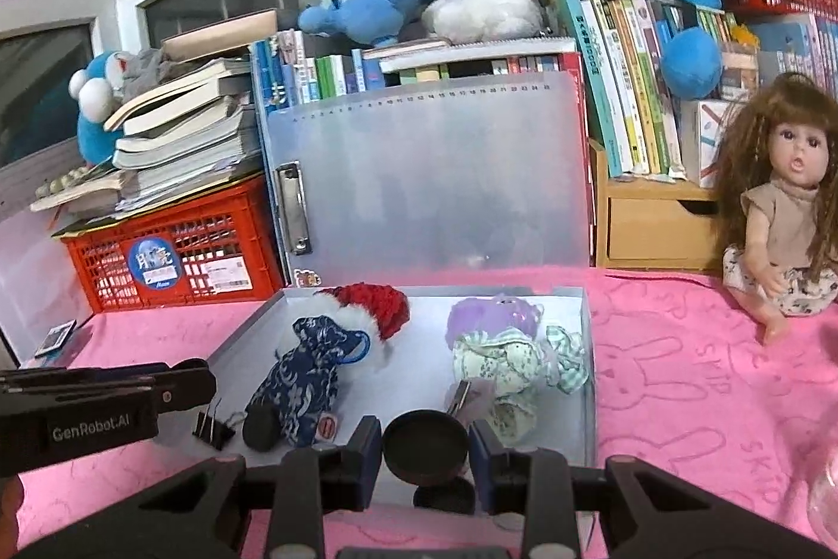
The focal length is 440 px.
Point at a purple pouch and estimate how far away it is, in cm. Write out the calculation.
Position in the image: (489, 315)
Opposite edges: (447, 325), (540, 311)
Size in pixels = √((540 − 447)² + (325 − 311)²) = 94 px
Real size ≈ 7.8 cm
Depth = focal length × real size ÷ size in pixels = 440 × 7.8 ÷ 94 = 36.5 cm
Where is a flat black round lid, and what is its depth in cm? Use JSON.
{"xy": [426, 449], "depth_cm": 14.1}
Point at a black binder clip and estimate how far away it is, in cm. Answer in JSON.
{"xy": [211, 422], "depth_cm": 29.8}
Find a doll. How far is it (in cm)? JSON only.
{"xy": [787, 211], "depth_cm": 30.5}
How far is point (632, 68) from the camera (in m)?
0.400
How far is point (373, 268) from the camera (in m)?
0.475
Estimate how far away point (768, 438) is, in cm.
22.5
